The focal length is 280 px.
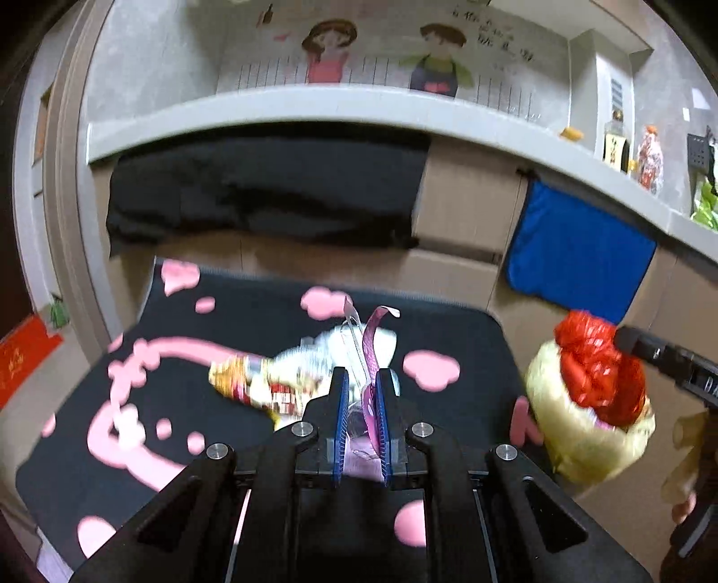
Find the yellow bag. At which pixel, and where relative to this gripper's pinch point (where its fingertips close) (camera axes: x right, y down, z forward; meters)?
(578, 435), offset (0.258, 0.122, 0.090)

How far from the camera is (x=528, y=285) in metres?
0.404

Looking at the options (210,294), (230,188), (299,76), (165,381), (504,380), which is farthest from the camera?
(299,76)

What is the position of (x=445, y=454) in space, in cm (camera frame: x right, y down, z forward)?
(2.3, 4.0, 6.4)

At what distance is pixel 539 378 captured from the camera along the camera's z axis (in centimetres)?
31.3

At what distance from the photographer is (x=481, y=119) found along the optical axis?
28.8 centimetres

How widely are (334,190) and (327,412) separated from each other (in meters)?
0.322

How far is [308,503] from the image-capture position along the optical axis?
179 millimetres

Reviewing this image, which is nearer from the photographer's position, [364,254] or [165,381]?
[165,381]

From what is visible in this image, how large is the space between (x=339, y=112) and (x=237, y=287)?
0.330 meters

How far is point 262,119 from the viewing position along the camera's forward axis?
0.324 meters

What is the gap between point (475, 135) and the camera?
0.990 ft

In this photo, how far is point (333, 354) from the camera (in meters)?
0.261

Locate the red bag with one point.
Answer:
[597, 376]

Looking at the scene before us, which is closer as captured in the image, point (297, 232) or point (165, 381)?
point (165, 381)

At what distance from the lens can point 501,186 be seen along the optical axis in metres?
0.351

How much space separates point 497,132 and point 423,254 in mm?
223

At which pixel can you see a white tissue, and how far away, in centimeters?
(386, 341), 29.0 centimeters

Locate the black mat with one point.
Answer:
[134,431]

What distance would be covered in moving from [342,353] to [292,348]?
10.9cm

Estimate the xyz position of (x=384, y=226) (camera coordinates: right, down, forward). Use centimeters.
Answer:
(3.4, -10.5, 37.0)
